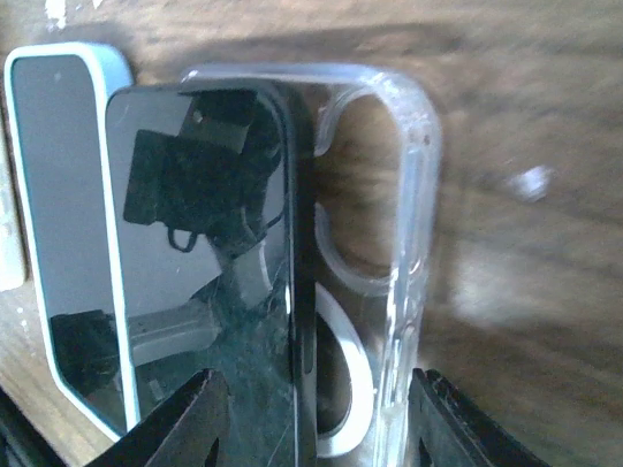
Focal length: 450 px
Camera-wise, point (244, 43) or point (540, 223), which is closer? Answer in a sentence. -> Point (540, 223) is nearer the lens.
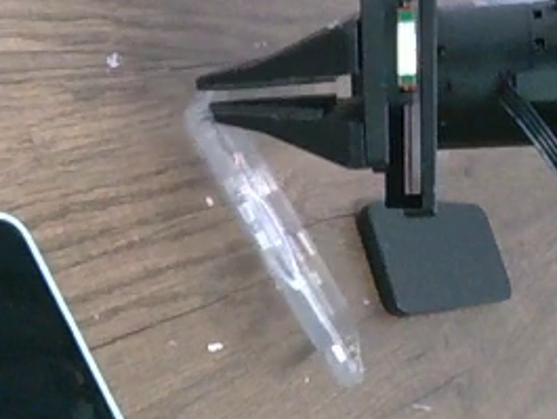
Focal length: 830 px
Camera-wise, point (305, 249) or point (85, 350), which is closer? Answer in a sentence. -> Point (85, 350) is nearer the lens.
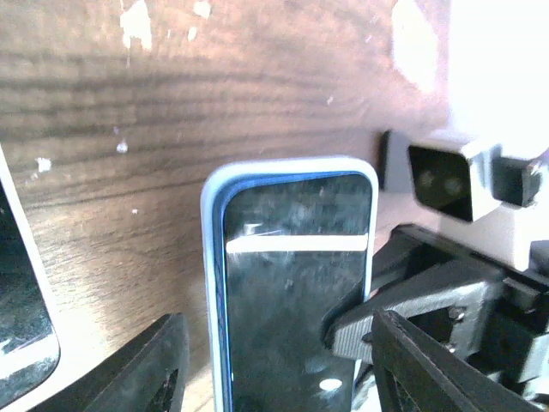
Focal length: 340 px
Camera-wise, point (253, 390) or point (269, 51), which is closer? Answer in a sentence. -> Point (253, 390) is nearer the lens.
